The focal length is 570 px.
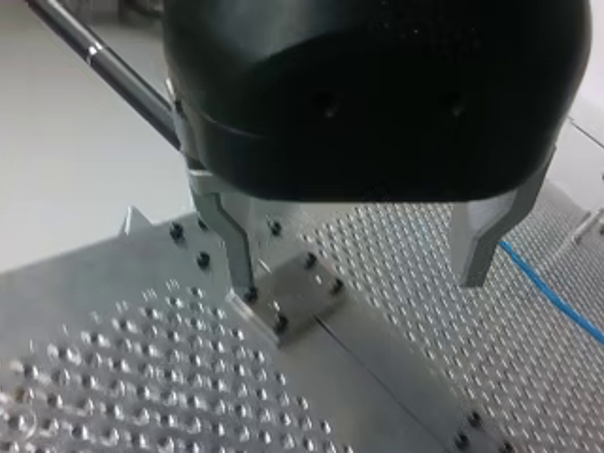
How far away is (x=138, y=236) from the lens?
15.71 inches

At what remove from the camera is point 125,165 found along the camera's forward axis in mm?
1626

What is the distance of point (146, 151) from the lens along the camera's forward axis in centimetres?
171.9

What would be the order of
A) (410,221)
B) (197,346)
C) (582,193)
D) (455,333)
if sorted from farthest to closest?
(582,193)
(410,221)
(455,333)
(197,346)

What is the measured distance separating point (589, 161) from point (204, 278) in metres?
1.238

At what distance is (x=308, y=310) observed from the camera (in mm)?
420

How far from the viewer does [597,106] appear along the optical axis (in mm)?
1349

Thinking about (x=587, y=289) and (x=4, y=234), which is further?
(x=4, y=234)

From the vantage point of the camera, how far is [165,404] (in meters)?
0.309

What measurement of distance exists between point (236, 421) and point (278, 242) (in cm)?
18.1

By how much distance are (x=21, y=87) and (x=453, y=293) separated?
60.00 inches

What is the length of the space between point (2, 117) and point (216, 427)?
57.92 inches

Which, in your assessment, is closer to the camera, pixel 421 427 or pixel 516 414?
pixel 421 427

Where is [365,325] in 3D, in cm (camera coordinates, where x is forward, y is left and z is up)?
(44.6, -5.0, -7.8)

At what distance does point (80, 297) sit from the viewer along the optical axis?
0.336 meters

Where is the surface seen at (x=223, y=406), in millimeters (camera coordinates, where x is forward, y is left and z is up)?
(326, 45, -103)

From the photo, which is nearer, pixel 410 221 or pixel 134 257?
pixel 134 257

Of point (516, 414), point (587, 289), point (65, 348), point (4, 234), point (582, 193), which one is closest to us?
point (65, 348)

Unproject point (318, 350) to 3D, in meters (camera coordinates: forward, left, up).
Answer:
(0.398, -0.011, -0.087)

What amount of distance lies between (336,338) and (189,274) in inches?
4.60

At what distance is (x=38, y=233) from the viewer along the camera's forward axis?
1.299 meters

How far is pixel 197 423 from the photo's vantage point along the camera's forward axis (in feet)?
1.016

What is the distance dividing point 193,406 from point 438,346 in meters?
0.235
